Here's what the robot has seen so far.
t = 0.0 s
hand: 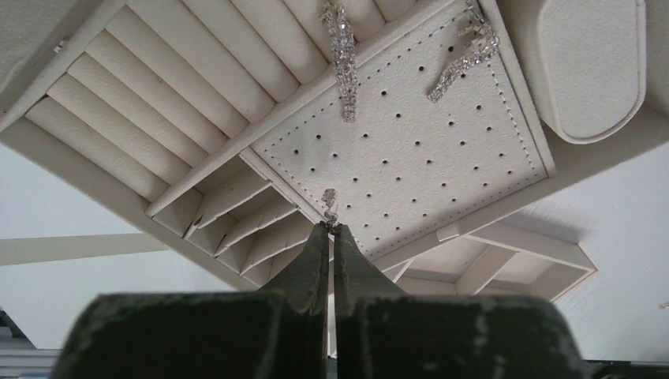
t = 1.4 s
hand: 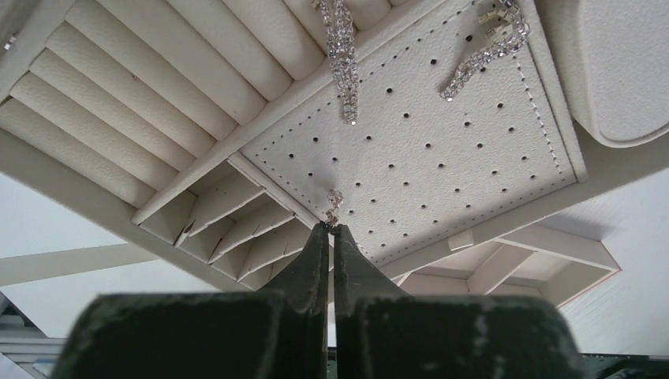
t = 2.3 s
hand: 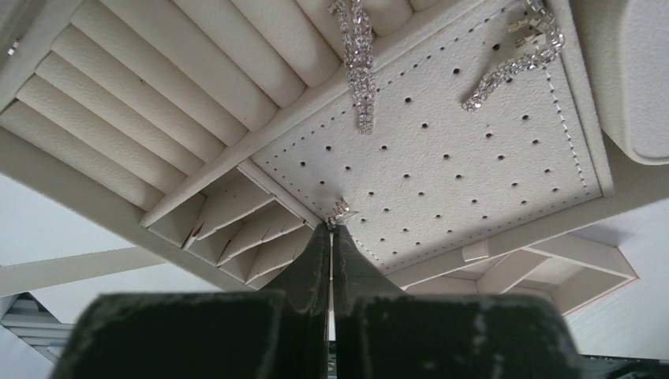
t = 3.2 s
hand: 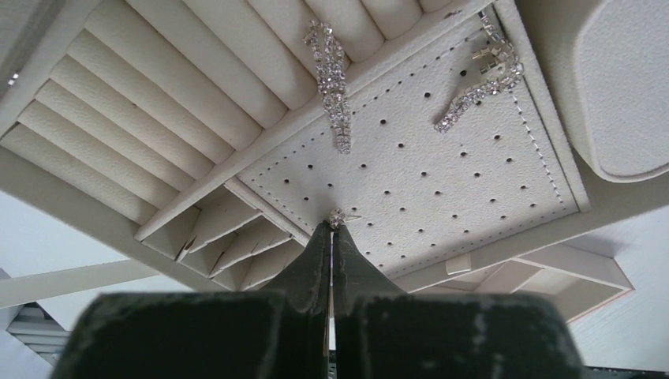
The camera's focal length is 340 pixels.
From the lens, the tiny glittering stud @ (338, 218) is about 5.8 in away.
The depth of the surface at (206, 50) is 4.2 in.
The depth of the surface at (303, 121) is 4.4 in.
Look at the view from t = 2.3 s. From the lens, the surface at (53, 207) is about 10.3 in away.
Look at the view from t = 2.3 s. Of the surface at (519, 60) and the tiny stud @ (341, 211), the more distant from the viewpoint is the tiny stud @ (341, 211).
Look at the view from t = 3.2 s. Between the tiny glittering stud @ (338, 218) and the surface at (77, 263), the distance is 11.9 in.
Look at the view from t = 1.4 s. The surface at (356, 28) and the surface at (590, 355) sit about 22.6 in from each other.
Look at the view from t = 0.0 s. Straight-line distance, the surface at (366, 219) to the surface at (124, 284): 11.0 in.
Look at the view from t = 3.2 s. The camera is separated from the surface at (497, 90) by 3.8 in.
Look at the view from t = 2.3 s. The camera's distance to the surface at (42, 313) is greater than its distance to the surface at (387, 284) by 13.1 in.
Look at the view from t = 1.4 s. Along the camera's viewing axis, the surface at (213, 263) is 6.9 in out.
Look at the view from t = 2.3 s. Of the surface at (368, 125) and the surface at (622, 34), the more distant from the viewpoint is the surface at (368, 125).
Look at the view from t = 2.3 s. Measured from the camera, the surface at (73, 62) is 4.2 in away.
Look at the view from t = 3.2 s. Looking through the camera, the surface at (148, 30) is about 4.0 in away.
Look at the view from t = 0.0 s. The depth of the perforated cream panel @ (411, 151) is 6.0 in.
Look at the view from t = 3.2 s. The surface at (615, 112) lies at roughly 3.8 in from the camera.
